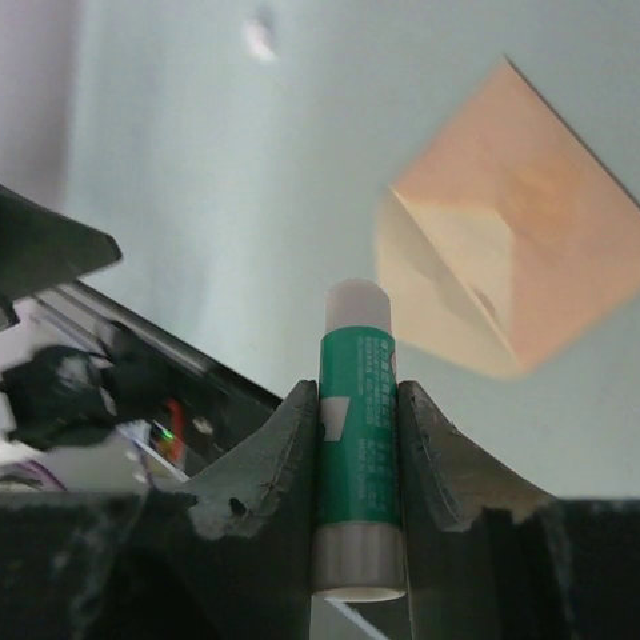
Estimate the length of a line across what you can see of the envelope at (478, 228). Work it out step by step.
Actual span ≈ 16.1 cm
Edge pixels: (416, 159), (576, 337)
Apparent span = √((576 − 416)² + (337 − 159)²) = 239 px
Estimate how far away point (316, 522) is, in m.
0.115
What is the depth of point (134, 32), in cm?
59.8
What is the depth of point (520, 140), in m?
0.351
